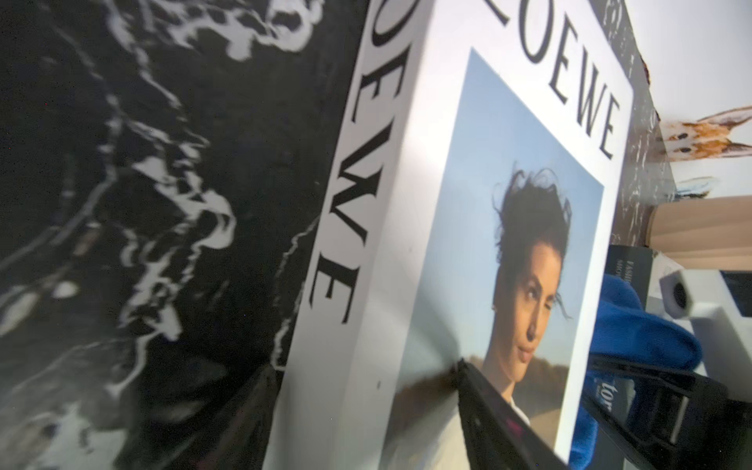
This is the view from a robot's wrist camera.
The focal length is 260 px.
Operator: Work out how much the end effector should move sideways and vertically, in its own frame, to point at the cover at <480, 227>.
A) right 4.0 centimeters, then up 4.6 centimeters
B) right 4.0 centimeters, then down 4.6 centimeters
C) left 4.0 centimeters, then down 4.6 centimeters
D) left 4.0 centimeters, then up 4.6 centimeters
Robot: A
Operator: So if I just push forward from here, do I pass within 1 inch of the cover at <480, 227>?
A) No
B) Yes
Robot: A
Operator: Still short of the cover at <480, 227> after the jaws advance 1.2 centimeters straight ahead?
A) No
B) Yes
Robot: B
